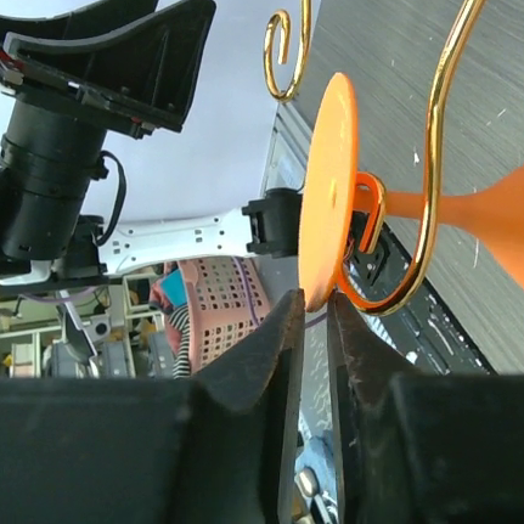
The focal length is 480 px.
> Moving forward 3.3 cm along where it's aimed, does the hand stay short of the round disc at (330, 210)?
No
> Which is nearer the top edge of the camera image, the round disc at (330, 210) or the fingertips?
The round disc at (330, 210)
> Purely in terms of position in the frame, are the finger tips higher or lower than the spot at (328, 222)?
Lower
